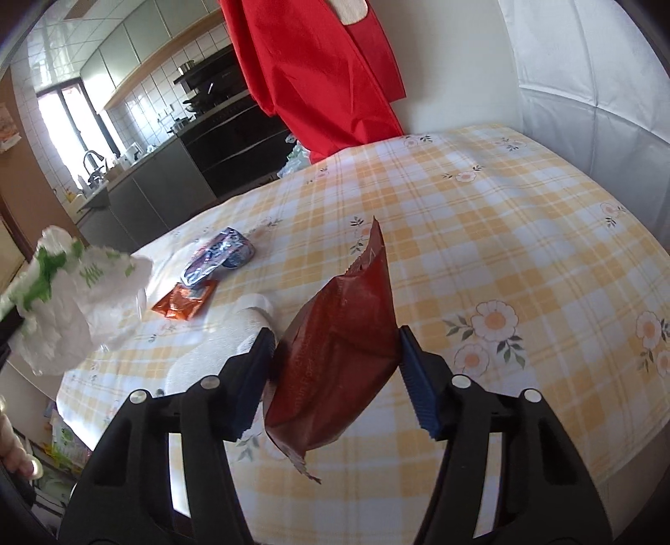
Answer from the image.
quick check: the point at [286, 249] or the checked tablecloth at [524, 235] closer to cam? Reply in plain English.
Checking the point at [286, 249] against the checked tablecloth at [524, 235], the one with less depth is the checked tablecloth at [524, 235].
Who's closer to the camera, the white paper wad at [218, 348] or the blue wrapper at [222, 252]? Reply in plain English.
For the white paper wad at [218, 348] versus the blue wrapper at [222, 252], closer to the camera is the white paper wad.
Could you estimate how far the orange wrapper at [186, 302] is from the camera (centimeters)? Reply in plain English.
Seen from the camera, the orange wrapper at [186, 302] lies at a depth of 31.9 cm.
Is the gap between the camera and the red snack bag at [339, 336] smaller than 7 cm? Answer yes or no.
no
